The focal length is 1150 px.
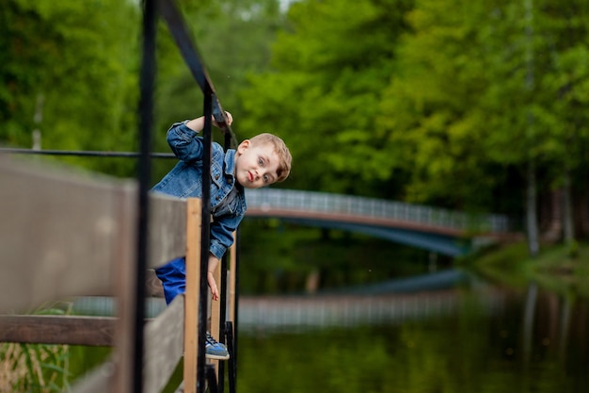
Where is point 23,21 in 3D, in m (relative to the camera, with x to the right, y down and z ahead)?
(-4.56, -2.95, 19.38)

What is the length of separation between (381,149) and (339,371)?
2281 centimetres

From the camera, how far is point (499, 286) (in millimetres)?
19875

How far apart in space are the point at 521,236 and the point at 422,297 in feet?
38.2

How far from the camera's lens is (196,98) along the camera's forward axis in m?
35.9

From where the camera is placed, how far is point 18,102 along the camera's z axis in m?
18.9

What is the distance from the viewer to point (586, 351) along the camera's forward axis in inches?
432

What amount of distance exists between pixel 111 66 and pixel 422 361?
1353cm

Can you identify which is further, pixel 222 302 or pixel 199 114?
pixel 199 114

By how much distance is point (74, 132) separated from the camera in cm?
2461

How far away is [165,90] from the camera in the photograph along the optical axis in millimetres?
36281

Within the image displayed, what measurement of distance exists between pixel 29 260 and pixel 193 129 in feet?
6.77

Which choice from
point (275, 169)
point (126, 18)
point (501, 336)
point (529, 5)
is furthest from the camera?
point (126, 18)

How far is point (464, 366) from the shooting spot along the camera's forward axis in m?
9.94

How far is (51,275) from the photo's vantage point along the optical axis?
1375mm

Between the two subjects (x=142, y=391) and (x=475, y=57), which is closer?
(x=142, y=391)

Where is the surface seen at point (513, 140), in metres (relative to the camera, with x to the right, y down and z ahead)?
(4.61, -1.17, 24.20)

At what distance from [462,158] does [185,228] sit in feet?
82.9

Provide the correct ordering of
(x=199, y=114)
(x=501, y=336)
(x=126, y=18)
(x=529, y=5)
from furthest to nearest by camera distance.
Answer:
(x=199, y=114) > (x=126, y=18) > (x=529, y=5) > (x=501, y=336)

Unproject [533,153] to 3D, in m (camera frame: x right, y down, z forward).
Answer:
(4.84, -0.88, 23.33)

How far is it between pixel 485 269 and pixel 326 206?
581 cm

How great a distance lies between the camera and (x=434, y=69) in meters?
27.6
